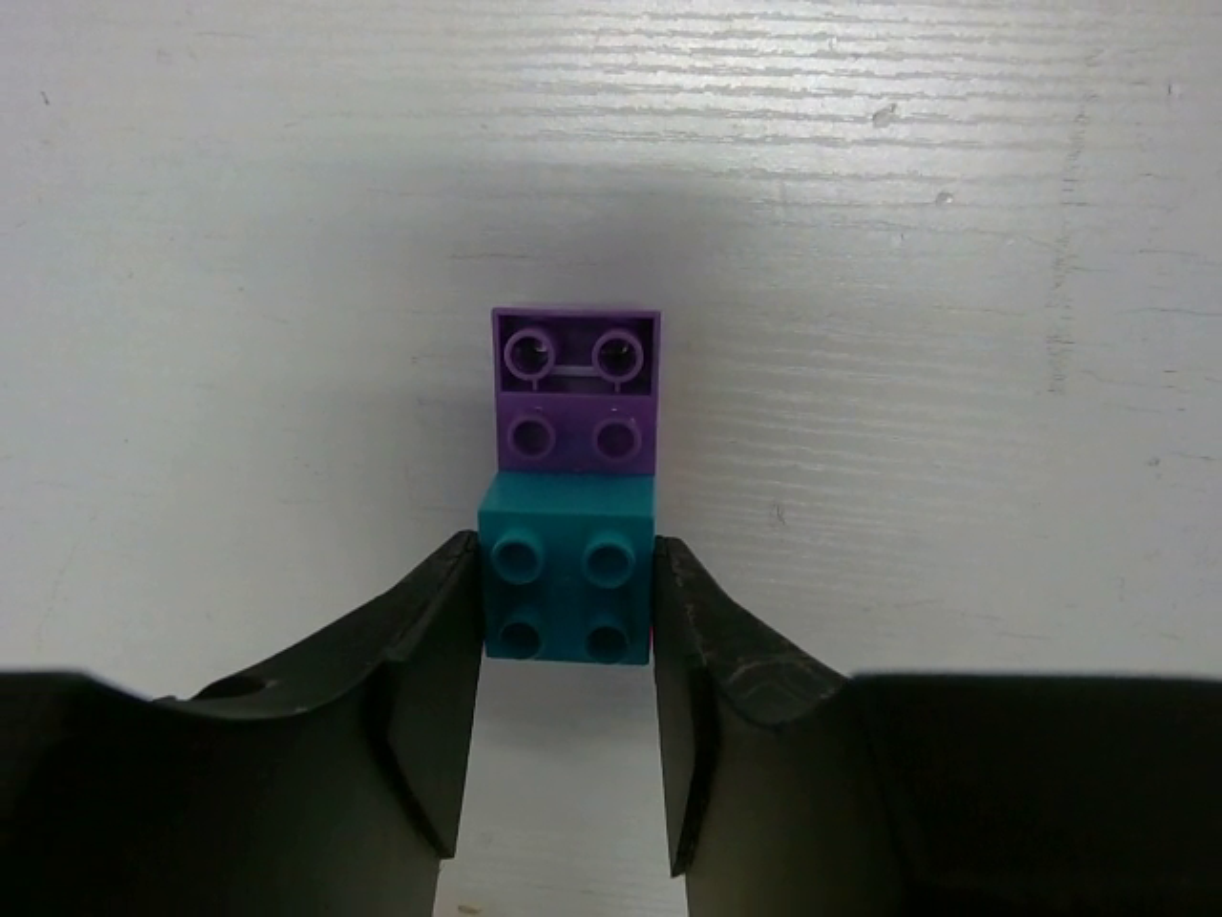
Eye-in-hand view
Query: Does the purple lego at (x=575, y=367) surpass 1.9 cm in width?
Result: yes
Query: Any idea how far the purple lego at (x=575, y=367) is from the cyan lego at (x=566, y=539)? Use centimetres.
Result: 3.2 cm
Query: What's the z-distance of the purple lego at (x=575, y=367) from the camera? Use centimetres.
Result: 14.0 cm
